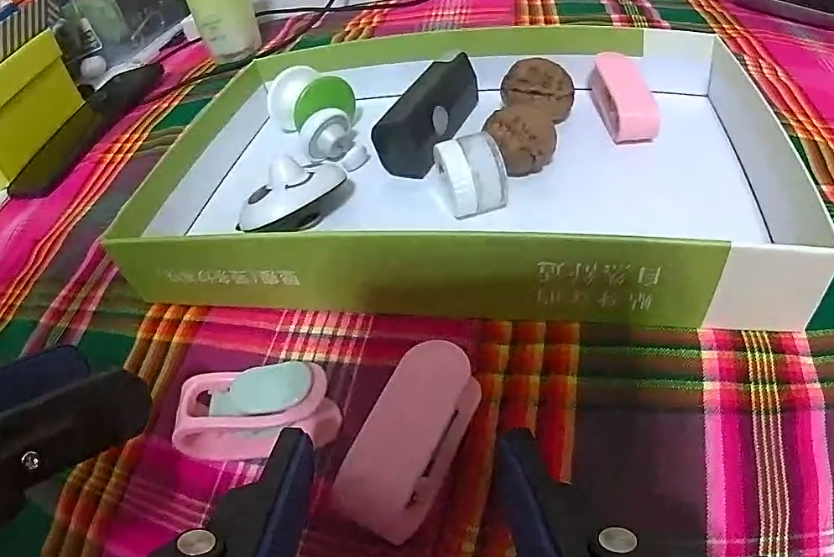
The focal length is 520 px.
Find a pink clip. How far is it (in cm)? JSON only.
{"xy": [409, 451], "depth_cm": 10.8}
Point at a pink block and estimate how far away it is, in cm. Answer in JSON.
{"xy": [625, 98], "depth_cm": 18.0}
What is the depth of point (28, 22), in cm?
36.1
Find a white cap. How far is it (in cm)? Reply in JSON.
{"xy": [472, 174], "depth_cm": 16.4}
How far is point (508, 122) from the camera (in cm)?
17.8
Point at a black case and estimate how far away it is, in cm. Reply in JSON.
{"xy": [426, 115], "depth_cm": 19.4}
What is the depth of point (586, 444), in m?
0.123
